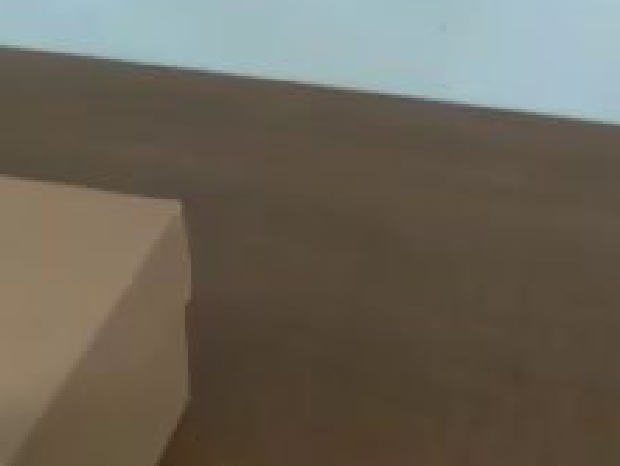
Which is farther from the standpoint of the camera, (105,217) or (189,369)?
(189,369)

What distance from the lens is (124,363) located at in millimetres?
293

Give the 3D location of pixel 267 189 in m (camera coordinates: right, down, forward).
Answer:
(-0.026, -0.025, 0.537)

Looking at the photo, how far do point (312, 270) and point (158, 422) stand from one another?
147 mm

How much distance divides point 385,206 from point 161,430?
22.4 cm

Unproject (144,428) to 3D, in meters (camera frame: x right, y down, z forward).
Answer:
(-0.061, 0.071, 0.327)

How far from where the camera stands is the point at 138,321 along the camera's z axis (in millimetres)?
302

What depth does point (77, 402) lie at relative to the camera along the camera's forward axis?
0.854ft

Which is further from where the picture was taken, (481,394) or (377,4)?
(377,4)

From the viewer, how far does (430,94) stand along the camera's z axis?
650mm

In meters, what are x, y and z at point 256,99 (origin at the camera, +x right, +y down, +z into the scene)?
(-0.039, -0.094, 0.643)

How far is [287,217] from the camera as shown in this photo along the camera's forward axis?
511 mm

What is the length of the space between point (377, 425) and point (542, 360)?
0.088m

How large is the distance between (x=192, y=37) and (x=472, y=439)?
1.321 feet

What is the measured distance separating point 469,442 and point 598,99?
327 mm

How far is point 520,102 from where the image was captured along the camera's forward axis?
0.636m

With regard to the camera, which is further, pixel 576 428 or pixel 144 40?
pixel 144 40

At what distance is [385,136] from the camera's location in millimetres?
599

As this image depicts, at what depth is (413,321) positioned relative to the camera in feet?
1.442

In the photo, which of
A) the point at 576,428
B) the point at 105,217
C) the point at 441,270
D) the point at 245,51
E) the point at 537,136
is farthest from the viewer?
the point at 245,51

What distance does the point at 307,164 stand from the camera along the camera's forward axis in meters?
0.566

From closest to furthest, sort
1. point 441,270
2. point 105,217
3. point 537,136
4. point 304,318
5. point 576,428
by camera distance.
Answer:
point 105,217 < point 576,428 < point 304,318 < point 441,270 < point 537,136

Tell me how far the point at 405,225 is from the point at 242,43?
0.746ft
